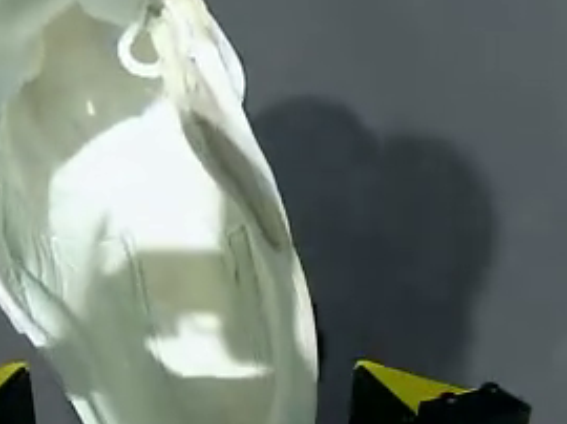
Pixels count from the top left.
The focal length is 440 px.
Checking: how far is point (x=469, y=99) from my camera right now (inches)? Roughly 9.2 inches.
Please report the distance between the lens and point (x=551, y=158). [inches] Maybe 9.5 inches.
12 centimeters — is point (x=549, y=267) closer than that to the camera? Nope
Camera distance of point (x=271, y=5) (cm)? It's about 22.2 centimeters away.
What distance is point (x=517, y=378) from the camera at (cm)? 23.5 centimeters.
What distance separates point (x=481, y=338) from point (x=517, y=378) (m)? My estimate is 0.044 meters.
